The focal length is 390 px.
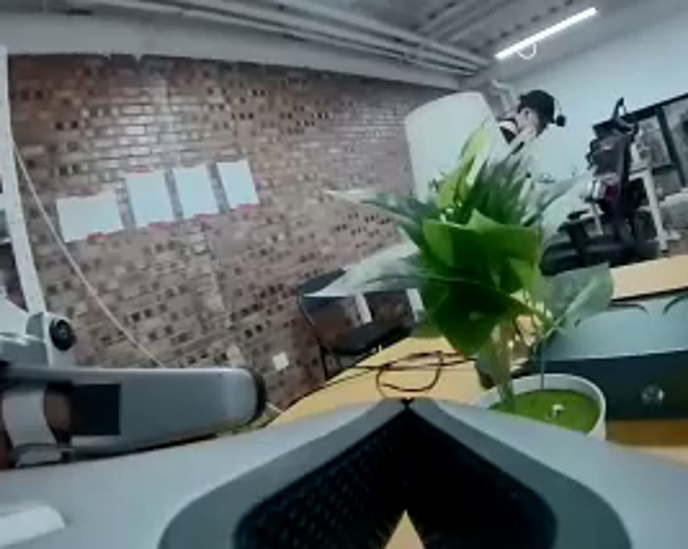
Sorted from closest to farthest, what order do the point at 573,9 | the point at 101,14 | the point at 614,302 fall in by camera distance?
the point at 614,302, the point at 101,14, the point at 573,9

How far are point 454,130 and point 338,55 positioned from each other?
3.337 metres

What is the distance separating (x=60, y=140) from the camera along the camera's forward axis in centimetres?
178.9

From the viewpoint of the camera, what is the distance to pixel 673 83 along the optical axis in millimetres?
3370

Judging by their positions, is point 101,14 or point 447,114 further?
point 101,14

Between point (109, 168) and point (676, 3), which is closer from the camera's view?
point (109, 168)

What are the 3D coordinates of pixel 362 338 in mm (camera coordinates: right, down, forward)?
(102, 385, 2351)

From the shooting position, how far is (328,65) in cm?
313.1

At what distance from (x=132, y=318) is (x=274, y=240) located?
1013 mm

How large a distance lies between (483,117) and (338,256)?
2563 millimetres

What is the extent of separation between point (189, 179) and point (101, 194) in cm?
51.9

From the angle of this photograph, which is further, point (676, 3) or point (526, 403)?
point (676, 3)

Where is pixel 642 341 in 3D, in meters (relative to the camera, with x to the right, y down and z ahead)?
(0.282, 0.075, 0.313)

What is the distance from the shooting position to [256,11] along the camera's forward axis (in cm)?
224.7

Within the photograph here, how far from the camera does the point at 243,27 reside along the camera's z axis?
2581 mm

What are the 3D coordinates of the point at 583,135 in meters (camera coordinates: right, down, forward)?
(3.171, -1.800, 4.360)

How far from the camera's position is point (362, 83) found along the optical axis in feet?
11.306

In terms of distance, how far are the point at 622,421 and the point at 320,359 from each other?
2.494 m

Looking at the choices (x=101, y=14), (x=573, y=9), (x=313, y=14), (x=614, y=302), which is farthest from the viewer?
(x=573, y=9)

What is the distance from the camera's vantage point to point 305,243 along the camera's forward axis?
279.8 centimetres

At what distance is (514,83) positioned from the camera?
471.3cm

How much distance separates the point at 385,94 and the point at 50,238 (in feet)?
10.262

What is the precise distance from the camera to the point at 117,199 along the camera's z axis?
1985mm
